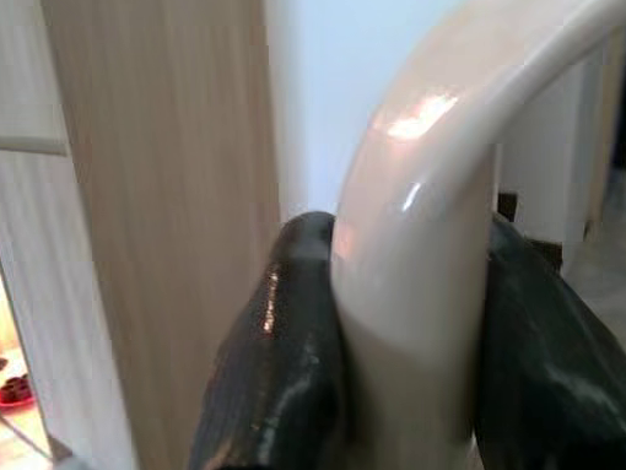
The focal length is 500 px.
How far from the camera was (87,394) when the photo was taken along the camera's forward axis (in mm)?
950

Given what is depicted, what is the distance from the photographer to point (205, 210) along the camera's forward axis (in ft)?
3.13

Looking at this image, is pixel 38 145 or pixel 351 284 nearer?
pixel 351 284

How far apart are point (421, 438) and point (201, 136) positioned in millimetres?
907

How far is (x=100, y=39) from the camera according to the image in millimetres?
769

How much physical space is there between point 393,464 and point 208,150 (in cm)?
91.4

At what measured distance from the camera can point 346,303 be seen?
6.2cm

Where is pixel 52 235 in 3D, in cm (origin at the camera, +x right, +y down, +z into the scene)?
(-44.7, 0.0, 84.9)

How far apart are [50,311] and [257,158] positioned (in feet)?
1.64

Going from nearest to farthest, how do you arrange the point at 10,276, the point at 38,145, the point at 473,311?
1. the point at 473,311
2. the point at 38,145
3. the point at 10,276

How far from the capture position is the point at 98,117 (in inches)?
30.73

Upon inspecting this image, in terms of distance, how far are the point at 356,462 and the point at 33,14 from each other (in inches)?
33.12

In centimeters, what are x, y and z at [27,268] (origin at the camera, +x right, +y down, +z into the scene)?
(-54.3, 6.3, 94.5)

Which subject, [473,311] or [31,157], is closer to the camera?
[473,311]

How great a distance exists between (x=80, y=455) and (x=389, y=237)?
49.37 inches

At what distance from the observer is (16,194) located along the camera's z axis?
88.4cm

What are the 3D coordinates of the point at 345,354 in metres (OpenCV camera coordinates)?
(0.004, 0.016, 0.064)

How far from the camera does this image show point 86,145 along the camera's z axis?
0.77m

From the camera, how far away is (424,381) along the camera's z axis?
0.205ft

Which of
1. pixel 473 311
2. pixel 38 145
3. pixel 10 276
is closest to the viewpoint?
pixel 473 311

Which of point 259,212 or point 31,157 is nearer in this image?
point 31,157

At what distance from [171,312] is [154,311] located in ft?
0.13

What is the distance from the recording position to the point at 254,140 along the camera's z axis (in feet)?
3.38
